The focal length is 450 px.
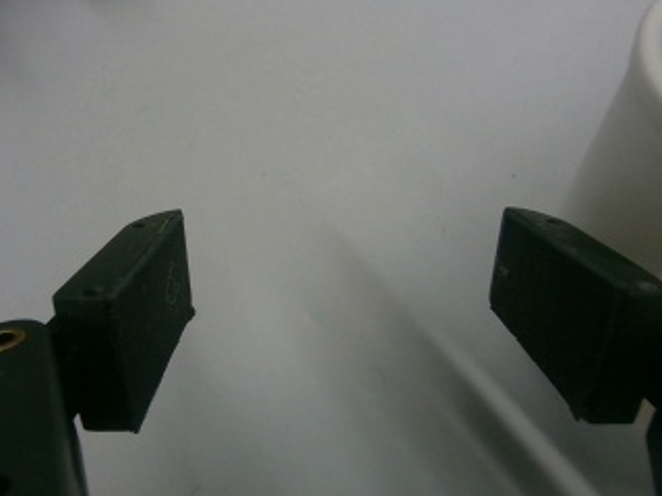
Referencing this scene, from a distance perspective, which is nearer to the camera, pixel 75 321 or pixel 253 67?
pixel 75 321

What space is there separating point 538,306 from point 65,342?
85mm

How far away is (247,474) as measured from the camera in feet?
0.423

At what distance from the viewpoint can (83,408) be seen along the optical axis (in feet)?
0.235

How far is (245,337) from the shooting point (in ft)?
0.486

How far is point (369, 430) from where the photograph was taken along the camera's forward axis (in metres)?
0.131

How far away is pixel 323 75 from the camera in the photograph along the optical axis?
7.93 inches

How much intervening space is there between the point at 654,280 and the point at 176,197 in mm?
158

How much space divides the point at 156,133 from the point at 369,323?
0.423 feet

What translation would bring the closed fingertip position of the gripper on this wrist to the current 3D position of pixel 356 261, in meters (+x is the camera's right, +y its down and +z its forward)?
(0.005, -0.002, 0.044)

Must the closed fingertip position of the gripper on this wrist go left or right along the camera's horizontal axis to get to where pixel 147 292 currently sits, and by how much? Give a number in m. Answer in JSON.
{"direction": "left", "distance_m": 0.036}

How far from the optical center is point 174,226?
0.092 meters

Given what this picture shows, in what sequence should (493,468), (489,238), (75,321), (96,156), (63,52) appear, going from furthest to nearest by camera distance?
(63,52), (96,156), (489,238), (493,468), (75,321)

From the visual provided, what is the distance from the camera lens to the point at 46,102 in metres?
0.218

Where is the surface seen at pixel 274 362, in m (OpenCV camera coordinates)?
(-0.018, 0.037, 0.143)

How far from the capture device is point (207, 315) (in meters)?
0.154

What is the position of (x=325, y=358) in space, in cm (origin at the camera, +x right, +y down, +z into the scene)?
(-0.2, 3.5, 14.2)

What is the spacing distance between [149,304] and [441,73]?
16.3cm

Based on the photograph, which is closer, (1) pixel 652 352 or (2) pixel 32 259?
(1) pixel 652 352

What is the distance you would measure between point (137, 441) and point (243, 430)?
0.112 feet

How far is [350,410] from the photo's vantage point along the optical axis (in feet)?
0.439

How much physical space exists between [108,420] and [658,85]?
98 millimetres

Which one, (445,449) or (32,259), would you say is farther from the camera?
(32,259)

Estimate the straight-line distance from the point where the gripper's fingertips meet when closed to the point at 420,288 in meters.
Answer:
0.045

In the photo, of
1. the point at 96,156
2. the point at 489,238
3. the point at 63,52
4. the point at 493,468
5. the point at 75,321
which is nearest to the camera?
the point at 75,321

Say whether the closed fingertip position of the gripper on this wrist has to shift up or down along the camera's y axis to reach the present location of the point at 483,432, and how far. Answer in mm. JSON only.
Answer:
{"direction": "down", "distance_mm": 45}

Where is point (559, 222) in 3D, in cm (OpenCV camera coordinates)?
(4.7, -0.5, 9.4)
